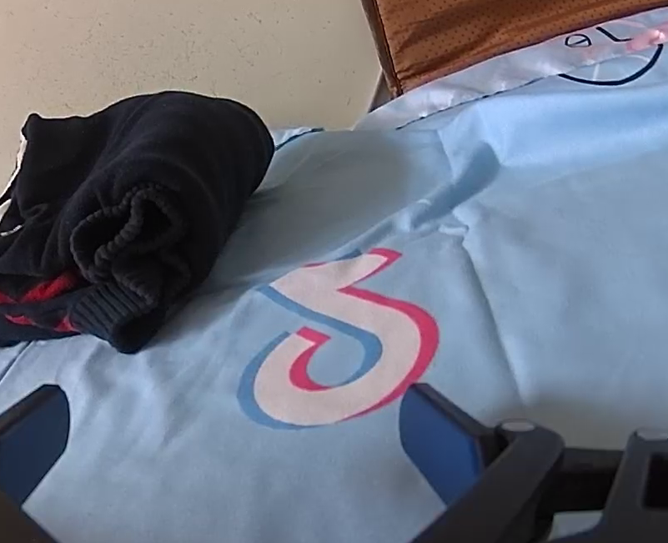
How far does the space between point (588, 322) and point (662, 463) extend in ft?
0.343

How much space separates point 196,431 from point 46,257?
0.152 m

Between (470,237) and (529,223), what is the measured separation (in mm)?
26

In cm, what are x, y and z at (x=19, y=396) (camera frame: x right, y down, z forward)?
(-14.9, 6.2, 26.6)

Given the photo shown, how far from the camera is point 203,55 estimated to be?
0.499m

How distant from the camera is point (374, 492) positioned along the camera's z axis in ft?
0.517

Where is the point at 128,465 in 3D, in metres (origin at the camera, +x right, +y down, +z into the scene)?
(-0.069, 0.067, 0.198)

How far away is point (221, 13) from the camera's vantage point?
0.482 meters

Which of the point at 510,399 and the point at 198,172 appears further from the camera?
the point at 198,172

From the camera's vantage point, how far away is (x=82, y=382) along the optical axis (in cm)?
25.7

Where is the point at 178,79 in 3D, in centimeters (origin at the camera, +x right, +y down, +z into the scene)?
(-13.2, -16.7, 50.9)

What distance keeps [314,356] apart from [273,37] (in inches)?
13.92

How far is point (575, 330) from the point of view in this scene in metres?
0.181

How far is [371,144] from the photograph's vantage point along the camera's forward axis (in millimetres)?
400

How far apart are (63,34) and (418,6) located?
1.012 feet

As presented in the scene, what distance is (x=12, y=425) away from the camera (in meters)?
0.098

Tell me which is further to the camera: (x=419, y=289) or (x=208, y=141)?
(x=208, y=141)

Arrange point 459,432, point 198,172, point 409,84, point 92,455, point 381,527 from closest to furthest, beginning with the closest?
point 459,432
point 381,527
point 92,455
point 198,172
point 409,84

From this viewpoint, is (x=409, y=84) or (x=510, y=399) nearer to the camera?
(x=510, y=399)

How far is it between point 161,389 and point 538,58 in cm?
35.2

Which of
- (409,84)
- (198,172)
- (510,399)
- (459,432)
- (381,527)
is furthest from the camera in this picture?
(409,84)

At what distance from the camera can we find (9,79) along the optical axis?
50.6cm

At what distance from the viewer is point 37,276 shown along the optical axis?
312mm
